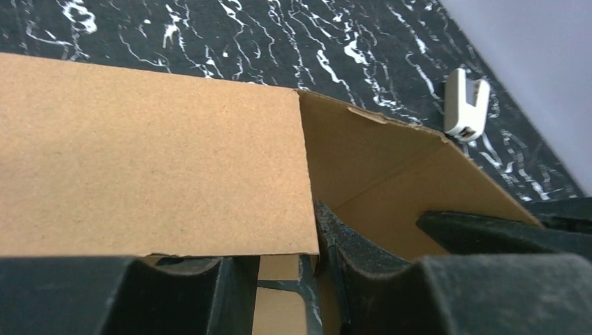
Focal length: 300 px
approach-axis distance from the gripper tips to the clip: 24.9 centimeters.
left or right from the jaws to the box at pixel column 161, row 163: Left.
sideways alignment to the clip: Right by 23.2 centimeters.
